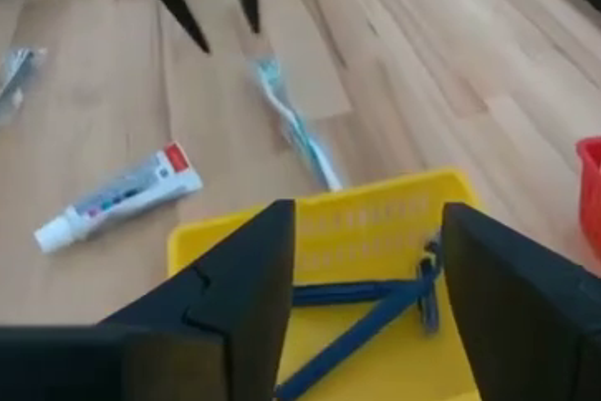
(1) Need depth of the yellow tray at (401,383) from the camera. [metres] Just the number.
Solution: 0.257
(2) To center the yellow tray at (401,383) on the gripper's axis, what sideways and vertical motion is required, in metres? Just the number. Use signs: + is right and down.
Solution: +0.024, +0.149
(3) How far are the tips of the gripper jaws from the small white tube at (161,181), in metres? Just the number.
Solution: 0.265
